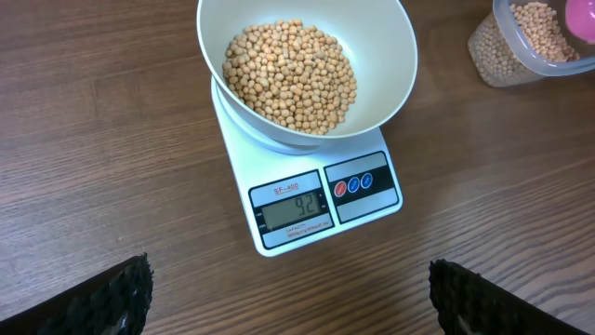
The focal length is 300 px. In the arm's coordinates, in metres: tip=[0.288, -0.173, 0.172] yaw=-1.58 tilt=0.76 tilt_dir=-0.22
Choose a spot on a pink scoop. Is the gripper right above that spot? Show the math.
Pink scoop: pixel (579, 23)
Going straight down, the gripper lands at: (255, 263)
Gap right in the picture ≈ 0.321 m
Gap up in the picture ≈ 0.245 m
Picture right, in the arm's axes = (cos(yaw), sin(yaw)) = (cos(-1.58), sin(-1.58)) = (-0.009, -1.000)
Picture up, in the arm's axes = (-sin(yaw), cos(yaw)) = (1.000, -0.009)
Move = gap right · picture right + gap up · picture up = 0.321 · (-0.009, -1.000) + 0.245 · (1.000, -0.009) = (0.242, -0.323) m
New position = tip + move = (0.288, -0.173) + (0.242, -0.323) = (0.530, -0.496) m
Distance to move = √(0.242² + (-0.323)²) = 0.404 m
Lined up (within 0.02 m)? 0.404 ≥ 0.02, so no
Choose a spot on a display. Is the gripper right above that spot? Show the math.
Display: pixel (296, 208)
Going straight down, the gripper lands at: (255, 263)
Gap right in the picture ≈ 0.032 m
Gap up in the picture ≈ 0.047 m
Picture right, in the arm's axes = (cos(yaw), sin(yaw)) = (cos(-1.58), sin(-1.58)) = (-0.009, -1.000)
Picture up, in the arm's axes = (-sin(yaw), cos(yaw)) = (1.000, -0.009)
Move = gap right · picture right + gap up · picture up = 0.032 · (-0.009, -1.000) + 0.047 · (1.000, -0.009) = (0.047, -0.032) m
New position = tip + move = (0.288, -0.173) + (0.047, -0.032) = (0.335, -0.205) m
Distance to move = √(0.047² + (-0.032)²) = 0.057 m
Lined up (within 0.02 m)? 0.057 ≥ 0.02, so no
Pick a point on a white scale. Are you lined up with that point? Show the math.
White scale: pixel (317, 192)
Going straight down, the gripper lands at: (255, 263)
Gap right in the picture ≈ 0.051 m
Gap up in the picture ≈ 0.063 m
Picture right, in the arm's axes = (cos(yaw), sin(yaw)) = (cos(-1.58), sin(-1.58)) = (-0.009, -1.000)
Picture up, in the arm's axes = (-sin(yaw), cos(yaw)) = (1.000, -0.009)
Move = gap right · picture right + gap up · picture up = 0.051 · (-0.009, -1.000) + 0.063 · (1.000, -0.009) = (0.063, -0.052) m
New position = tip + move = (0.288, -0.173) + (0.063, -0.052) = (0.351, -0.225) m
Distance to move = √(0.063² + (-0.052)²) = 0.082 m
Lined up (within 0.02 m)? 0.082 ≥ 0.02, so no
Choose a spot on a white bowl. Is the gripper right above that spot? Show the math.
White bowl: pixel (368, 24)
Going straight down, the gripper lands at: (255, 263)
Gap right in the picture ≈ 0.085 m
Gap up in the picture ≈ 0.208 m
Picture right, in the arm's axes = (cos(yaw), sin(yaw)) = (cos(-1.58), sin(-1.58)) = (-0.009, -1.000)
Picture up, in the arm's axes = (-sin(yaw), cos(yaw)) = (1.000, -0.009)
Move = gap right · picture right + gap up · picture up = 0.085 · (-0.009, -1.000) + 0.208 · (1.000, -0.009) = (0.207, -0.087) m
New position = tip + move = (0.288, -0.173) + (0.207, -0.087) = (0.495, -0.260) m
Distance to move = √(0.207² + (-0.087)²) = 0.225 m
Lined up (within 0.02 m)? 0.225 ≥ 0.02, so no
